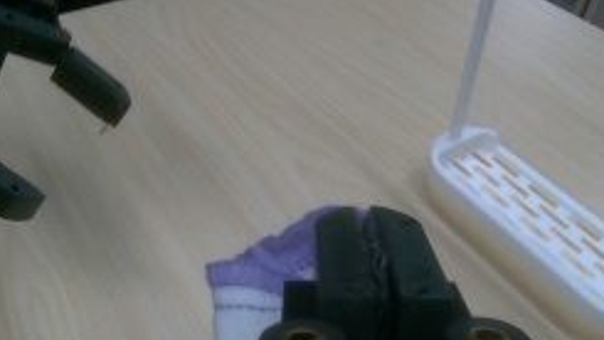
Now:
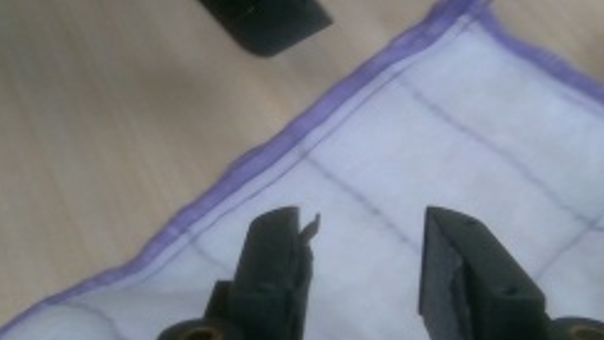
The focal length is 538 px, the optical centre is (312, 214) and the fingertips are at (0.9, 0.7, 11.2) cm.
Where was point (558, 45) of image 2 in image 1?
[396, 178]
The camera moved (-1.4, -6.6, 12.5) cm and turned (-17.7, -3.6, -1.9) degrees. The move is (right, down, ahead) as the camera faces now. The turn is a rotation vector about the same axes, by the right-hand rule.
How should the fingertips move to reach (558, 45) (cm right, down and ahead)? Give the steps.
Match in image 1: (396, 178)
Lens distortion: small
Corrected for the turn = (396, 178) rotated by (17.7, 3.6, 1.9) degrees = (443, 4)
Disparity in x = 443 − 558 = -115 px
Pixels from centre = 443 − 312 = 131 px
Depth = (focal length × move right − pixels from centre × move ahead) ÷ disparity = (538 × (-1.4) − 131 × 12.5) ÷ (-115) = (-753.2 − 1637.5) ÷ (-115) = -2390.7 ÷ (-115) = 20.8 cm
Right of the camera = (x − centre x) × depth ÷ focal length = (558 − 312) × 20.8 ÷ 538 = 9.5 cm
Down from the camera = (y − centre y) × depth ÷ focal length = (45 − 214) × 20.8 ÷ 538 = -6.5 cm
From the fingertips = (right, down, depth) − fingertips = (9.5, -6.5, 20.8) − (0.9, 0.7, 11.2) = (8.6, -7.2, 9.6) cm
Between the fingers? no
